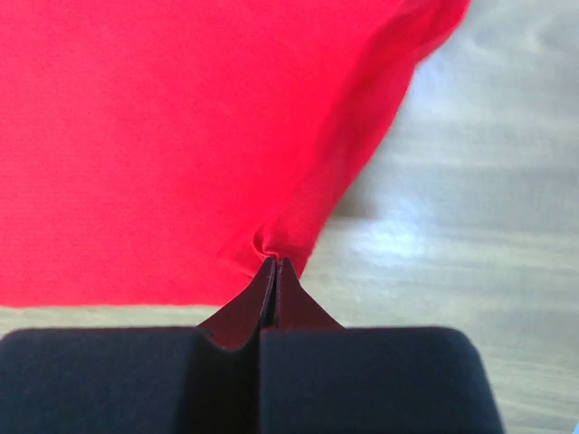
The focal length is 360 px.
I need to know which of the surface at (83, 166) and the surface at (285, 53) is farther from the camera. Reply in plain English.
From the camera's viewpoint, the farther of the surface at (83, 166) and the surface at (285, 53) is the surface at (83, 166).
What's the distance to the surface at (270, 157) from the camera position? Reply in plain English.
Seen from the camera, the surface at (270, 157) lies at a depth of 18.4 centimetres.
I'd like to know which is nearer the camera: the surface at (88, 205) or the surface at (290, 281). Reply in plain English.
Of the two, the surface at (88, 205) and the surface at (290, 281), the one nearest the camera is the surface at (290, 281).
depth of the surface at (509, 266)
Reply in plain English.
The z-distance from the camera to the surface at (509, 266) is 18.7 centimetres.
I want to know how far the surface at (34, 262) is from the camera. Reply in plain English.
From the viewpoint of this photo, the surface at (34, 262) is 23.2 centimetres away.
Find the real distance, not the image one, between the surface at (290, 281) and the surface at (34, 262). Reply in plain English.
distance from the surface at (290, 281) to the surface at (34, 262) is roughly 20.6 centimetres
